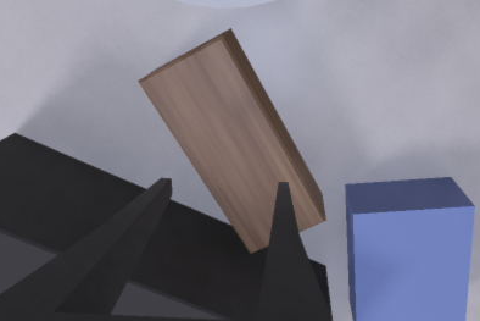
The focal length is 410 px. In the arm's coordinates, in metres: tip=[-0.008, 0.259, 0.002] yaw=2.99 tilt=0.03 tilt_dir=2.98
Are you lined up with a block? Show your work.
Block: at (234, 137)
Going straight down, the gripper lands at: (234, 158)
Gap right in the image ≈ 0.001 m
Gap up in the image ≈ 0.009 m
Image right, in the arm's axes = (cos(yaw), sin(yaw)) = (cos(2.99), sin(2.99)) = (-0.989, 0.151)
Image up, in the arm's axes = (-sin(yaw), cos(yaw)) = (-0.151, -0.989)
Move = gap right · image right + gap up · image up = 0.001 · (-0.989, 0.151) + 0.009 · (-0.151, -0.989) = (-0.002, -0.009) m
New position = tip + move = (-0.008, 0.259) + (-0.002, -0.009) = (-0.010, 0.250) m
Distance to move = √((-0.002)² + (-0.009)²) = 0.009 m
Lined up (within 0.02 m)? 0.009 < 0.02, so yes
